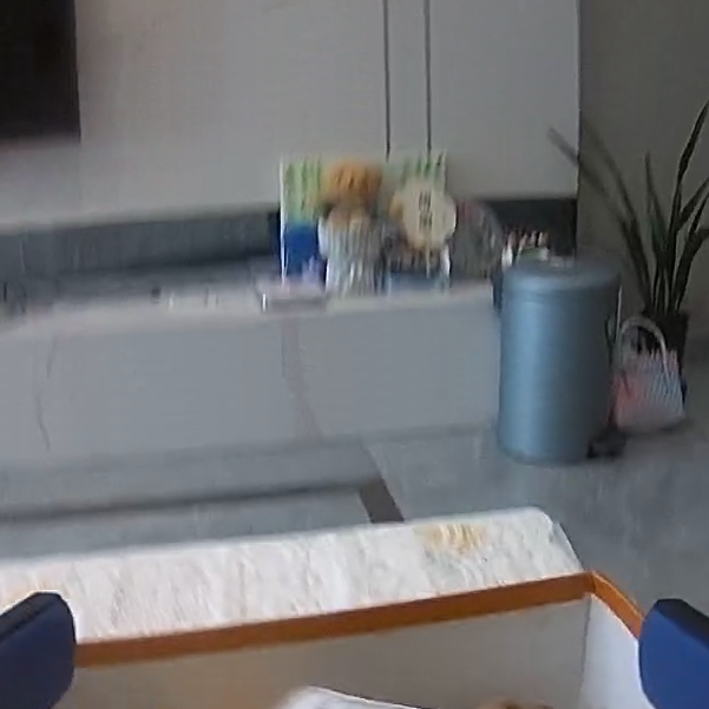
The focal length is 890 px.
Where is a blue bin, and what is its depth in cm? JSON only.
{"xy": [553, 304], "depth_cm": 169.5}
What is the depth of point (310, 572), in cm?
67.9
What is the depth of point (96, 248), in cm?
193.3
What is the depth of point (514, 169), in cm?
205.3
